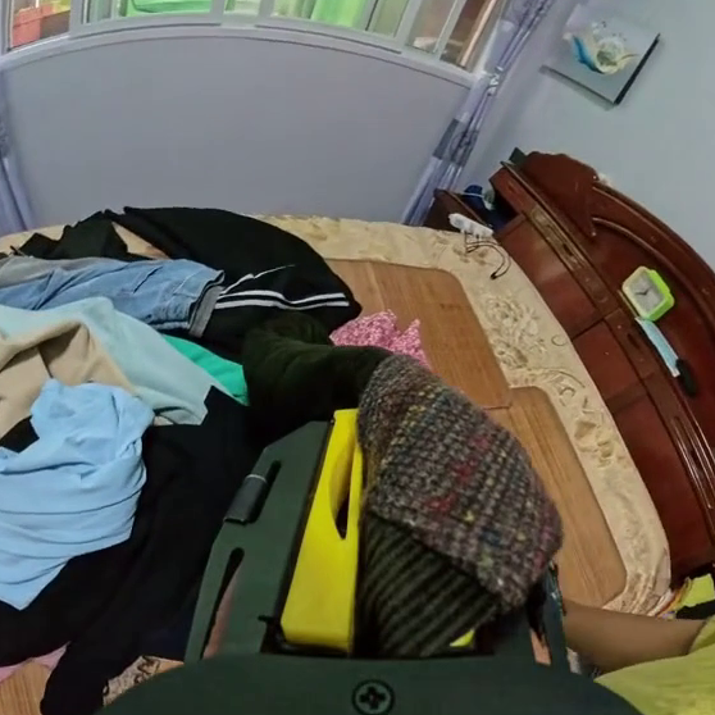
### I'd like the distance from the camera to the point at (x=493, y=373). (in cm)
114.4

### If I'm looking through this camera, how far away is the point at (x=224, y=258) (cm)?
98.3

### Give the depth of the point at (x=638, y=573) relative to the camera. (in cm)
79.4

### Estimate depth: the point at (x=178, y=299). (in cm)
61.5

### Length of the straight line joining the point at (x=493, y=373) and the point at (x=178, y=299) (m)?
0.950

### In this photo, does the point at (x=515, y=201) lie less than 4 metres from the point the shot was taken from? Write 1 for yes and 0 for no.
1

